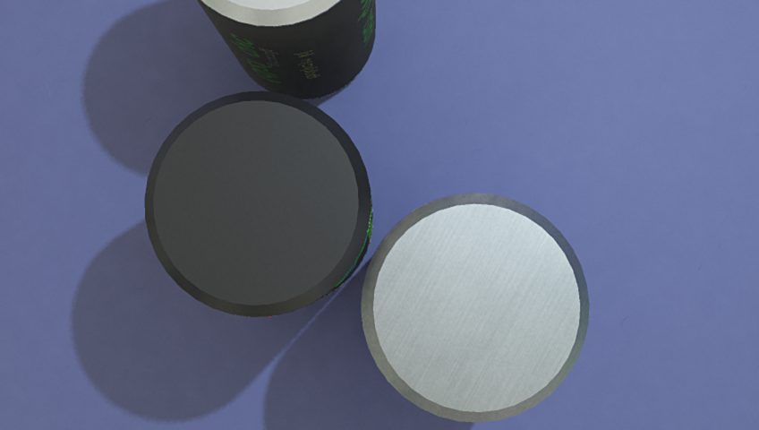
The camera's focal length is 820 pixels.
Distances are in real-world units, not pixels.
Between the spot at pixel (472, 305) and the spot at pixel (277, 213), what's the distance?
approx. 7 cm
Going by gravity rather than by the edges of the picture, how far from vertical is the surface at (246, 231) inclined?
approx. 90 degrees
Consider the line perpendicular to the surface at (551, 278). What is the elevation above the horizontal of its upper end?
approx. 90 degrees
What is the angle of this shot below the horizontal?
approx. 86 degrees
